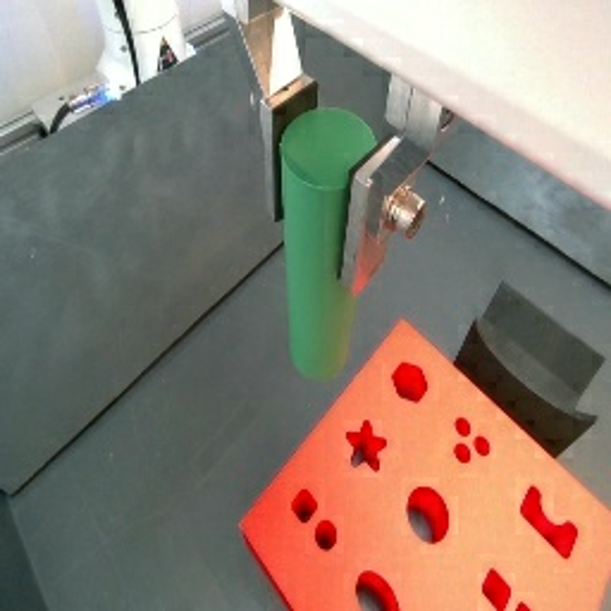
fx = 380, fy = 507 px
| d(the peg @ (318, 239), the point at (36, 535)) | 0.375 m |
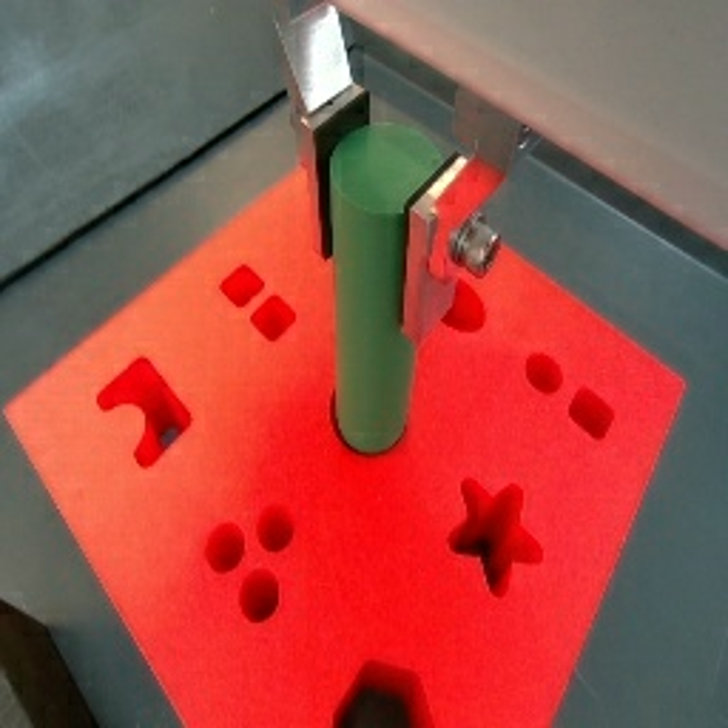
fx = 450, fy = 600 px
| d(the star @ (499, 524), the point at (470, 538)) | 0.016 m |
